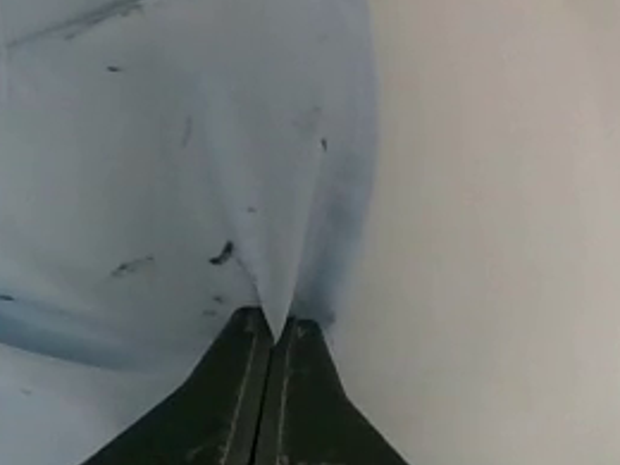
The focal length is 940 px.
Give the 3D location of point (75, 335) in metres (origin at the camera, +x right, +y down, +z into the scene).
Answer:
(-0.044, 0.019, 0.177)

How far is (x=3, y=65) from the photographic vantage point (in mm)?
181

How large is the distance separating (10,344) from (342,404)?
0.096 metres

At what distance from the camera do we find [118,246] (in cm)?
17.5

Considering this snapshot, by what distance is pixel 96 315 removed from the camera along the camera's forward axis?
6.94 inches

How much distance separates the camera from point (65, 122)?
179 mm

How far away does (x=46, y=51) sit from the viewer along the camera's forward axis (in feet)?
0.597

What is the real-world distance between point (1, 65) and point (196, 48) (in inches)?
1.51

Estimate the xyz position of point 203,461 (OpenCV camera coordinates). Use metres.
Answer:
(-0.010, 0.021, 0.087)

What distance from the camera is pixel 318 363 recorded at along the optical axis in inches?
4.71

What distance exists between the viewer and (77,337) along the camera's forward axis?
0.177m

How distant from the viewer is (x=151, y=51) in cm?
18.0

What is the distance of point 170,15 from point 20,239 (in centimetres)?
5.2

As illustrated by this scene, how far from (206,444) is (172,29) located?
10.8 centimetres

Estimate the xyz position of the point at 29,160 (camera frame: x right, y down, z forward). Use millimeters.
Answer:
(-53, -14, 178)

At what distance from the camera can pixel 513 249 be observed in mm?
174
